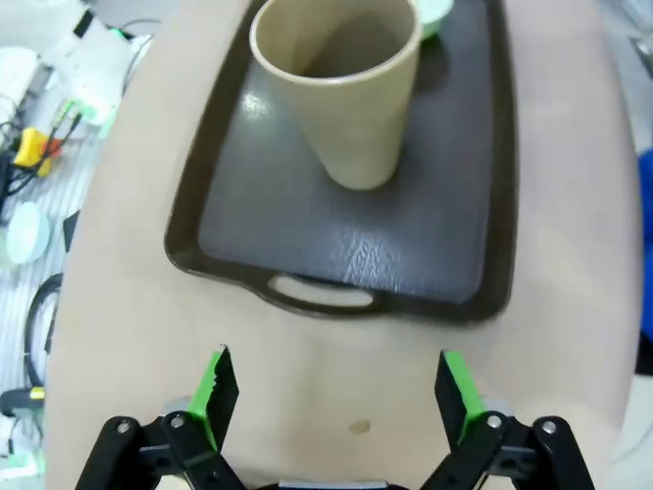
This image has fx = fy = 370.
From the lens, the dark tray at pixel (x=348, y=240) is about 303 millimetres away.
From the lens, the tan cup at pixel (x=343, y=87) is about 154 millimetres away.
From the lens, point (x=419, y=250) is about 292 millimetres away.
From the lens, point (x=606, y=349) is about 251 millimetres away.
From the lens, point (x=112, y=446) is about 78 millimetres away.
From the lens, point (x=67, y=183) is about 558 millimetres away.
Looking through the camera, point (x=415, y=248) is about 292 millimetres away.
